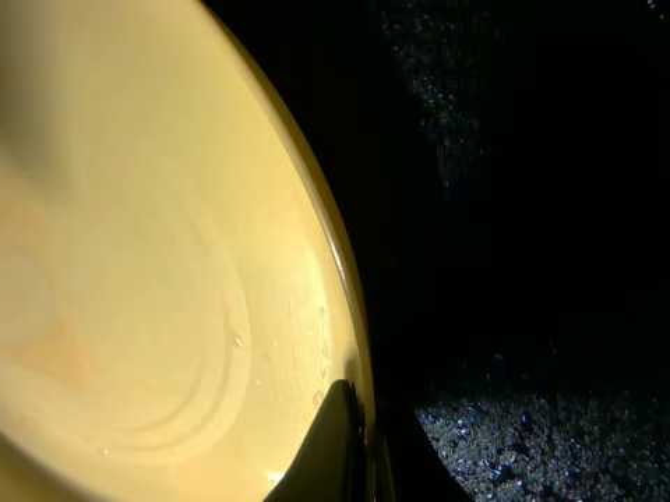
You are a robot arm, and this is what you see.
**Am I right that pixel [83, 361] is closer to the camera than pixel [581, 400], or not? Yes or no?**
No

**how far away is pixel [310, 321] from pixel [581, 400]
A rough figure will do.**
Roughly 56 mm

**Guess how far pixel [286, 396] is from the lens. A rough figure will do.**
Roughly 103 mm

**So is pixel [316, 347] further from the camera than 60 mm, would you say? Yes or no?**
Yes

